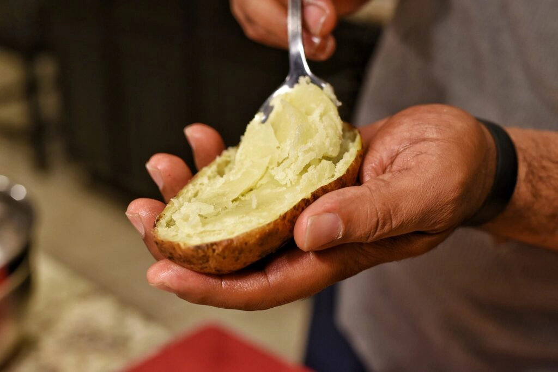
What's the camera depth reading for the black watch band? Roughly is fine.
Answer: 41 cm
